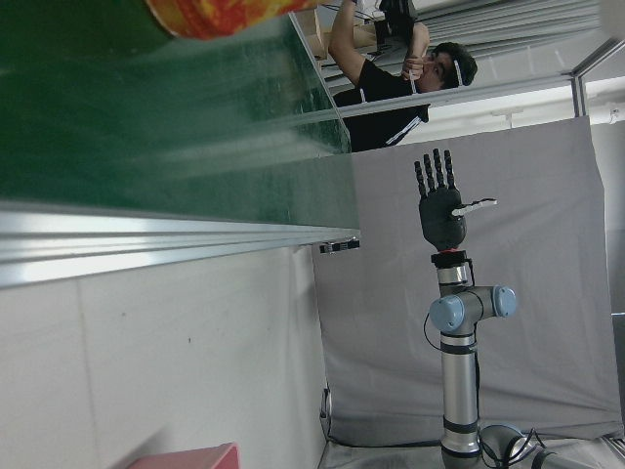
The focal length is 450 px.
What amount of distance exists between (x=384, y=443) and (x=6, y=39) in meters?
1.547

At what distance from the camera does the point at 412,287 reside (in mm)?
1478

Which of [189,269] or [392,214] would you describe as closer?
[189,269]

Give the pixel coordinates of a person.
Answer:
(376, 86)

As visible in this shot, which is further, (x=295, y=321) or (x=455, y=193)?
(x=295, y=321)

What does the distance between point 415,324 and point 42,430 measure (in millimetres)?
1254

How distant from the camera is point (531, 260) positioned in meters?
1.435

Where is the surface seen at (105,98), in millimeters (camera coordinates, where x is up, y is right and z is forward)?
(46, -71, 154)

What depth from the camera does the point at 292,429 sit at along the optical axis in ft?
3.462

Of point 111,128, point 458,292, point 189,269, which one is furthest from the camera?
point 458,292

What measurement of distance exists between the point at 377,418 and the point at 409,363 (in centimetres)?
21.0

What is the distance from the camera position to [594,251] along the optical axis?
4.621 ft

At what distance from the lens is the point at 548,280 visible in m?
1.427

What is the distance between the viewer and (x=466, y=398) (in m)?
1.013

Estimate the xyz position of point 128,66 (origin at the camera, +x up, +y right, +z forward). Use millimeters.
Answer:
(63, -70, 170)

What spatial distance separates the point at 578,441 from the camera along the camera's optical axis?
1.400m

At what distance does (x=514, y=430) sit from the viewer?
3.695 feet

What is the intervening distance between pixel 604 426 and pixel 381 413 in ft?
2.272
